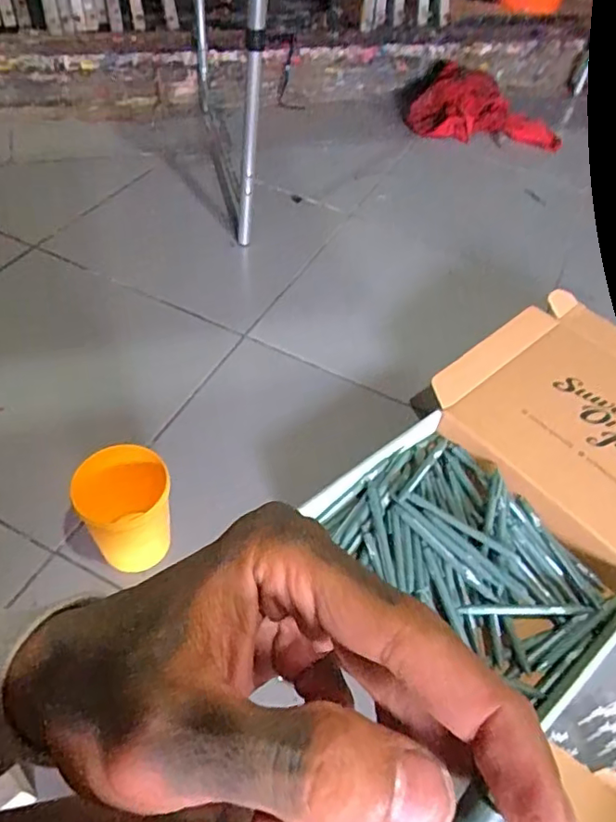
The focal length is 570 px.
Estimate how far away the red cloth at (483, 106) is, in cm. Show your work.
Edge pixels: (404, 121), (560, 139)
Real span ≈ 36.5 cm
Span in the image = √((560 − 404)² + (139 − 121)²) = 157 px
Distance from the camera = focal length × real span ÷ span in the image = 570 × 36.5 ÷ 157 = 132.5 cm
